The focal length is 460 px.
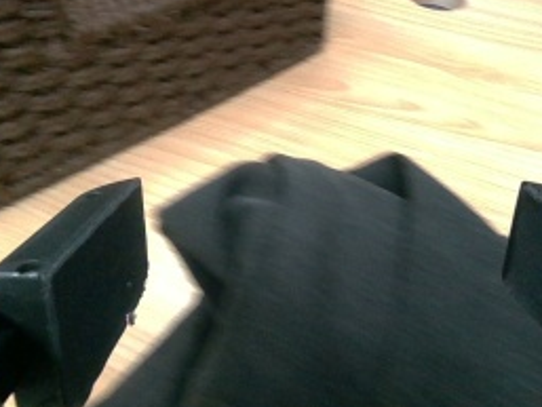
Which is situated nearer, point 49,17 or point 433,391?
point 433,391

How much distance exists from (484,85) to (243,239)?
0.244m

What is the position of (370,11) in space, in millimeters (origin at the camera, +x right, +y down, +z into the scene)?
(81, -157, 367)

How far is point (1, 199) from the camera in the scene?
21.7 centimetres

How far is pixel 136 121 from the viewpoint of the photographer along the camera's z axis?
244 millimetres

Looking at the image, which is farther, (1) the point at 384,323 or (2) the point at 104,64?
(2) the point at 104,64

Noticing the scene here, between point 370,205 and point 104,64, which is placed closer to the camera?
point 370,205

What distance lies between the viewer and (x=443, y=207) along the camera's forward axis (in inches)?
6.14

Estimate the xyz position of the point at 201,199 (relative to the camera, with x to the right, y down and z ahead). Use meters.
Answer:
(-0.021, -0.001, 0.140)

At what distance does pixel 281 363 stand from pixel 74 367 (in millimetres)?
55

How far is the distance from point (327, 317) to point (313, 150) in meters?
0.144

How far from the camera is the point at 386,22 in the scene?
13.97 inches

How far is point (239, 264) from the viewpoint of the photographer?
12.5 centimetres

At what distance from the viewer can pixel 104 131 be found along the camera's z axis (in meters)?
0.234

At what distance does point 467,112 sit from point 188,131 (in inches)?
6.71

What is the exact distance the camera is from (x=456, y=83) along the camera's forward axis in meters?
0.300

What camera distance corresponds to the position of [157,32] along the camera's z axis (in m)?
0.221
